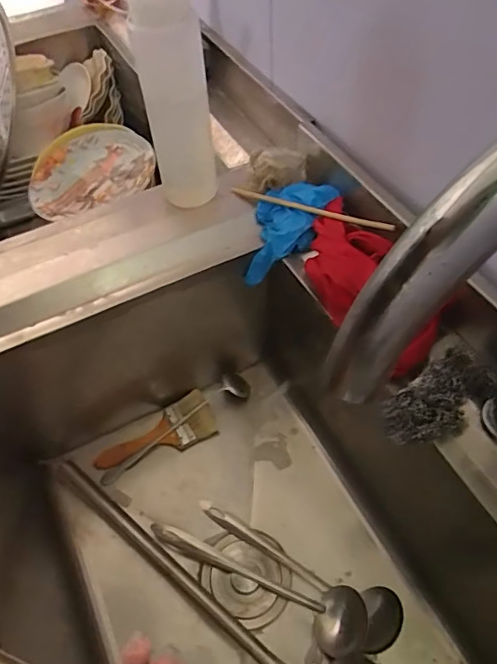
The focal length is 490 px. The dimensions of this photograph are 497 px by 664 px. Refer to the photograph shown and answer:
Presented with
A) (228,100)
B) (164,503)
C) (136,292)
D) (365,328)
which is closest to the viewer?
(365,328)

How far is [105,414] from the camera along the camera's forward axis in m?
0.686

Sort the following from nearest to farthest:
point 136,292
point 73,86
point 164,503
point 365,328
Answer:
point 365,328 < point 136,292 < point 164,503 < point 73,86

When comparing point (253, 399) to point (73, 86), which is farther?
point (73, 86)

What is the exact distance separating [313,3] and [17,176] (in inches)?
22.65

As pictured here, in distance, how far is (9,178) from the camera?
0.873 meters

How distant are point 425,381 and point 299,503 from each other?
0.993 ft

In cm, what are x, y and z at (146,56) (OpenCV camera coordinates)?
(-10.0, -26.8, 47.7)

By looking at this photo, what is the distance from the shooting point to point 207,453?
0.707 metres

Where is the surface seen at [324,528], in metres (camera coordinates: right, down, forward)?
(0.099, 0.254, 0.634)

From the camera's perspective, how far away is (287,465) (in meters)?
0.683

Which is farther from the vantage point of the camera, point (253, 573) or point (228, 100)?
point (228, 100)

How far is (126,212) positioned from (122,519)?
0.385 meters

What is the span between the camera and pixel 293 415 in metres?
0.719

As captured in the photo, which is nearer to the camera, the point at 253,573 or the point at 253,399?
the point at 253,573

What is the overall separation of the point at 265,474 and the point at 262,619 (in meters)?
0.175

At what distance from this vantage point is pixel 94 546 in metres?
0.620

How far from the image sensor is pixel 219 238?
577 millimetres

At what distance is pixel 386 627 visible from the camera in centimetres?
53.5

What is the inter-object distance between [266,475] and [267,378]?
0.483 ft

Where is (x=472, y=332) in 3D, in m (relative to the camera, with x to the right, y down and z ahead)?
(0.222, 0.000, 0.485)

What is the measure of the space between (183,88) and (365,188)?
0.215 m

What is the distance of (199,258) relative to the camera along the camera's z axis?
56.4 centimetres
